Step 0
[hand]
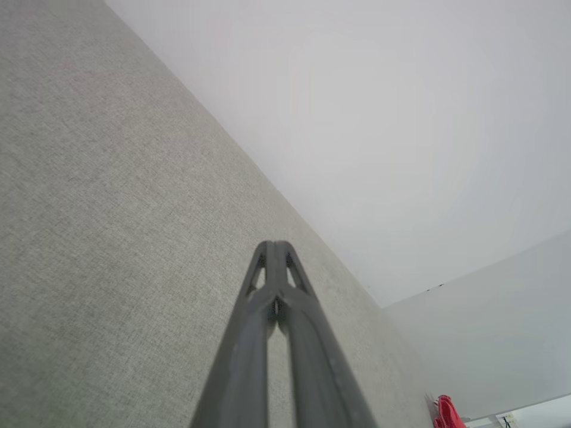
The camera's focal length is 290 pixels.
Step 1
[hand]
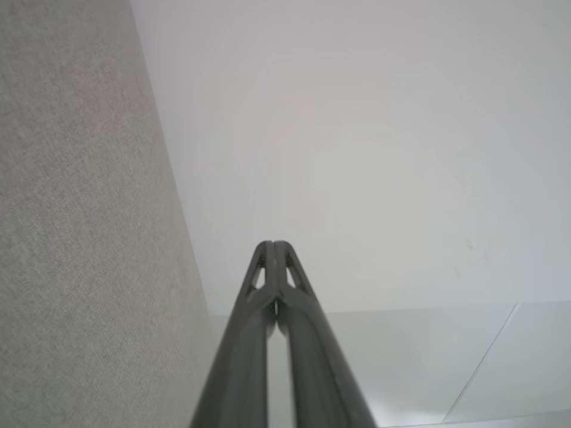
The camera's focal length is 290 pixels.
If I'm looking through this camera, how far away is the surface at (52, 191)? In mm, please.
178 mm.
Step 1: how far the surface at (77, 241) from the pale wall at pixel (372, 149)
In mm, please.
518 mm.
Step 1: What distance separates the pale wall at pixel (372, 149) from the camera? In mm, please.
582 mm.
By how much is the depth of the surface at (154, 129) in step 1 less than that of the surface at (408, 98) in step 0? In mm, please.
209 mm.
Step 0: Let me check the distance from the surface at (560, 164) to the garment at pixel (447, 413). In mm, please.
553 mm.
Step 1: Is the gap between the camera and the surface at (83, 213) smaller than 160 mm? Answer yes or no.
No.
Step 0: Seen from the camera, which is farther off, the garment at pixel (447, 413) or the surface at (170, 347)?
The garment at pixel (447, 413).
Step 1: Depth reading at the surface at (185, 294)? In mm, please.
421 mm.
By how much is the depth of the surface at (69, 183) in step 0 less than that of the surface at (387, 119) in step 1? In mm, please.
364 mm.
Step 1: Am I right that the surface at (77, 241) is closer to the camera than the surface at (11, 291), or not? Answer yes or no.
No.
